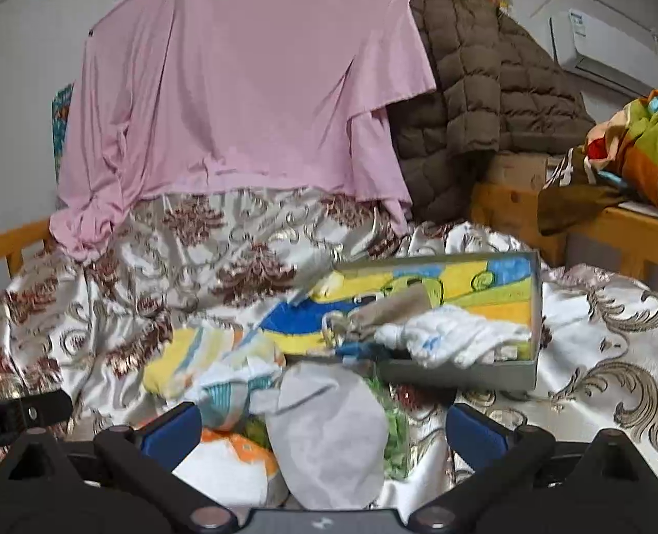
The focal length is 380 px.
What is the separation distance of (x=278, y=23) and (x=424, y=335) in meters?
1.19

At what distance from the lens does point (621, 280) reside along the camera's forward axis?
33.7 centimetres

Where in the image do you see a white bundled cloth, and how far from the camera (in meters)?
(454,340), 0.327 meters

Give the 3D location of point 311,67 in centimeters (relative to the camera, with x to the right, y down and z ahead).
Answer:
(-5.3, -66.1, 114.1)

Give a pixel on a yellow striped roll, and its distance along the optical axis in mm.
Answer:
(196, 355), 392 mm

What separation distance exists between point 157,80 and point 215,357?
3.596ft

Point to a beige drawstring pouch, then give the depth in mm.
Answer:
(387, 312), 448 mm

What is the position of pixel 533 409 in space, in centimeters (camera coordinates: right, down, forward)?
(19.9, 13.1, 31.2)

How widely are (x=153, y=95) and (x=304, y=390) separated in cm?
118.3

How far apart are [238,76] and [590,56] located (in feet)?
4.60

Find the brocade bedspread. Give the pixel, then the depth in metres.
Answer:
(629, 368), 0.265 metres

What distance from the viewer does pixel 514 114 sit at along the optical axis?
2.636ft

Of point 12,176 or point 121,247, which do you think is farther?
point 12,176

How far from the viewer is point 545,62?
2.752 feet

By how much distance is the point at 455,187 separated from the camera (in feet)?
2.83

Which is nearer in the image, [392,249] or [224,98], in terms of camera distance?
[392,249]

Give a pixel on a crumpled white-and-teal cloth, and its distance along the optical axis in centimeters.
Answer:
[237, 394], 27.7 centimeters

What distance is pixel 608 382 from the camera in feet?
0.92

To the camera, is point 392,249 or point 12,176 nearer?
point 392,249

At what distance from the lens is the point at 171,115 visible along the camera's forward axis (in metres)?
1.11

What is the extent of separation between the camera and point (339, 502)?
0.673 feet

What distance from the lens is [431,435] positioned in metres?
0.30

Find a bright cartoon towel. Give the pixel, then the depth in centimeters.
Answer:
(500,291), 48.2 centimeters
